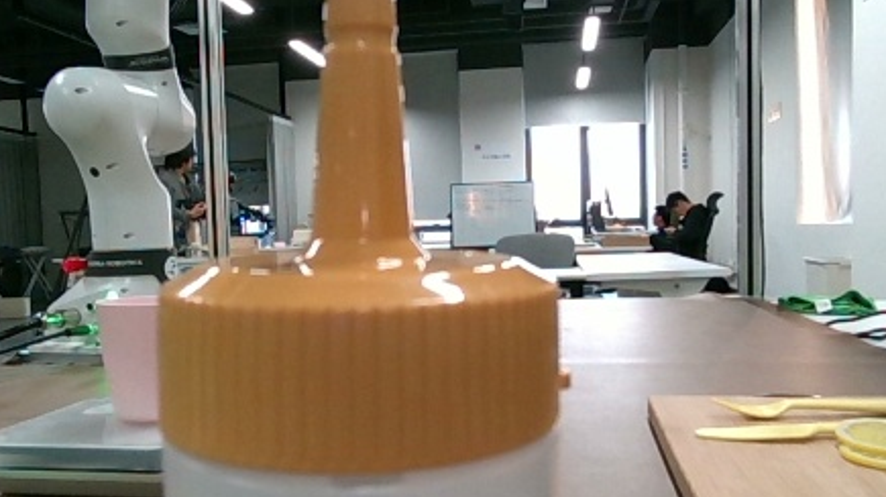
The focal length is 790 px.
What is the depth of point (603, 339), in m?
1.140
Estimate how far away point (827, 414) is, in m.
0.591
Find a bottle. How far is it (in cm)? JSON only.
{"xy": [363, 392], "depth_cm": 8.3}
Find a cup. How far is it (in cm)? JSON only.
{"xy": [127, 320], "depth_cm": 52.6}
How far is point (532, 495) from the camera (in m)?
0.095
